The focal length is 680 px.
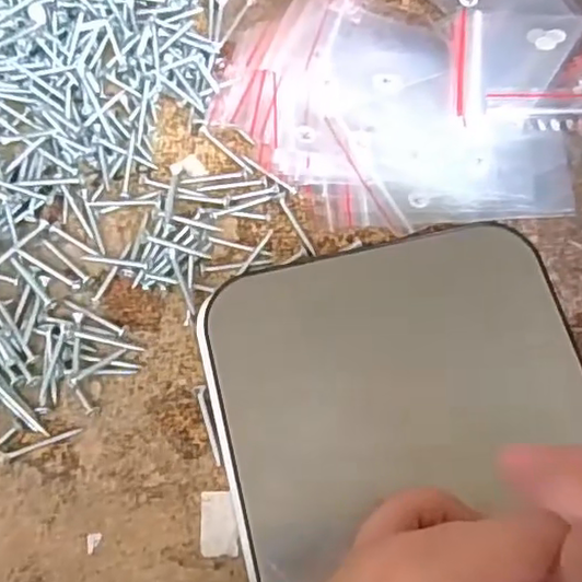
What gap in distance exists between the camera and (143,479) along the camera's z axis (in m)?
0.278

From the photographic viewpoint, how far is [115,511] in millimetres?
274

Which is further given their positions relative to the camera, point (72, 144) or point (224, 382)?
point (72, 144)

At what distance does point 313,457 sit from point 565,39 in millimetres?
250

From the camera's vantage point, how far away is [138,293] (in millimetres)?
307

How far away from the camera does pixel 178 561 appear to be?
0.881 feet

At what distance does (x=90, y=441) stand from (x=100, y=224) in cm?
10.0

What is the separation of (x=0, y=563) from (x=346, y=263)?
185mm

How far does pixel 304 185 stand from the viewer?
32.5 cm

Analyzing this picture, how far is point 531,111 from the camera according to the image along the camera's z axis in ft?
1.129

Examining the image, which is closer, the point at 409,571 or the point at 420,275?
the point at 409,571

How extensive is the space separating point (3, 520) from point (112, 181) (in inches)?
6.22

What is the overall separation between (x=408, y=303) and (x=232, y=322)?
7.4cm

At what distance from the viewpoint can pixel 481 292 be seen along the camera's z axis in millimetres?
282

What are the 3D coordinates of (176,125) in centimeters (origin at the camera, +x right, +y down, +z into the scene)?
(-5.8, -8.3, 33.9)

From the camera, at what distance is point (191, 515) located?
0.275m

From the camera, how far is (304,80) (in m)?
0.332

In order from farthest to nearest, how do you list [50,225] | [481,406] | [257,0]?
[257,0] > [50,225] > [481,406]

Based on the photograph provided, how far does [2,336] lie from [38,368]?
0.021 meters

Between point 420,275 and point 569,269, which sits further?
point 569,269

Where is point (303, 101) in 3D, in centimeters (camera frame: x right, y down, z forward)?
(0.6, -9.2, 32.9)

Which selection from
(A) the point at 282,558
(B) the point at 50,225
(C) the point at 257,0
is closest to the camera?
(A) the point at 282,558

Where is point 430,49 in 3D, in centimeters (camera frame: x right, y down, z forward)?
(7.1, -12.4, 35.2)
